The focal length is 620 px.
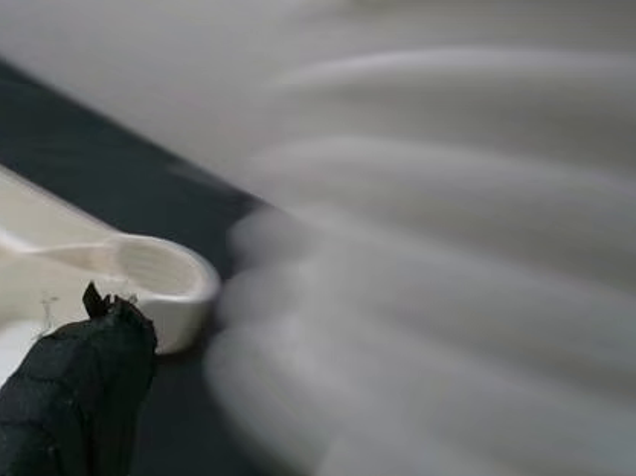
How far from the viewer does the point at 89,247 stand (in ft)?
0.96

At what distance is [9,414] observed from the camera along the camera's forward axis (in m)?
0.07

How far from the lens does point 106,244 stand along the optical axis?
30.2 centimetres

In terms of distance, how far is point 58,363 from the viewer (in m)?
0.07

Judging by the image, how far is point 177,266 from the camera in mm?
324

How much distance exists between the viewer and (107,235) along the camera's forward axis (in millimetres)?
315

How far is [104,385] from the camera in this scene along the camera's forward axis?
81mm

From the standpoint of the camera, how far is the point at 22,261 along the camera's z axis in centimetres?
26.8

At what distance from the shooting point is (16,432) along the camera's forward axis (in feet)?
0.21
